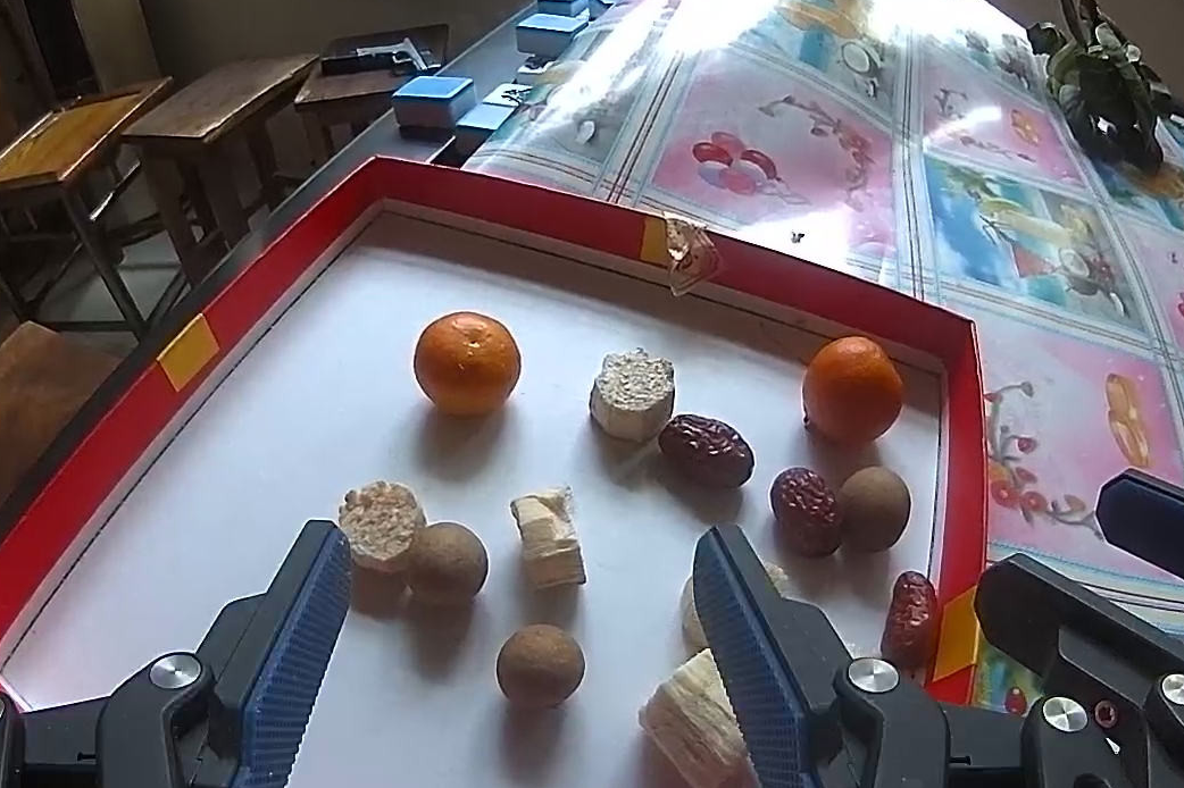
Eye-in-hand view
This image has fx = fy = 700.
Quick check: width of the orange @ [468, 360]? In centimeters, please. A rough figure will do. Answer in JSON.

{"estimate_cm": 3}

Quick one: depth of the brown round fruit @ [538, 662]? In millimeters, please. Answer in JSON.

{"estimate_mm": 153}

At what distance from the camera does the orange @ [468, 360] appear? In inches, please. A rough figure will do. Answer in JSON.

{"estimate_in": 8}

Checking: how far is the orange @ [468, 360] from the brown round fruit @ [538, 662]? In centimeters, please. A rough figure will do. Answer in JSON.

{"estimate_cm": 9}

